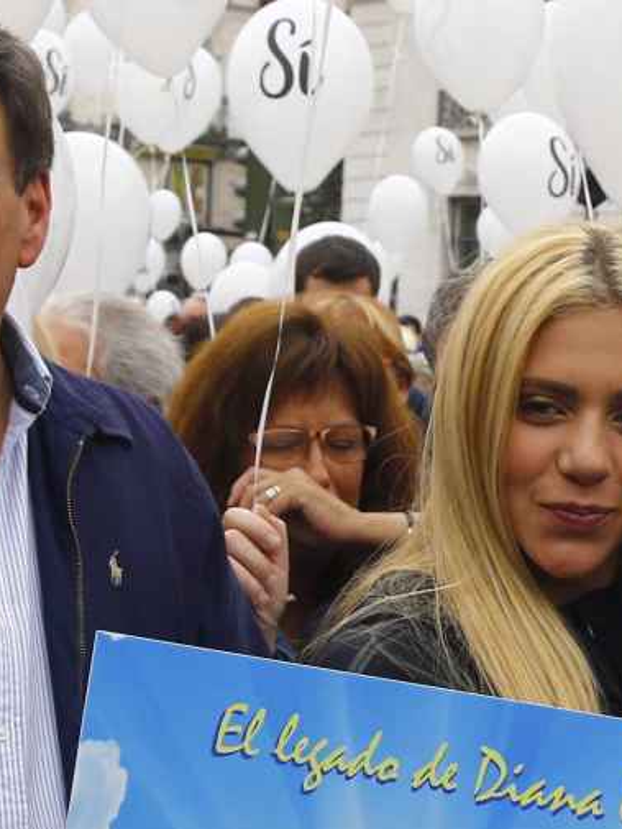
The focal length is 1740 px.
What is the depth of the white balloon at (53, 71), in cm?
743.4
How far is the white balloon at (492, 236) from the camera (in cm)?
1118.8
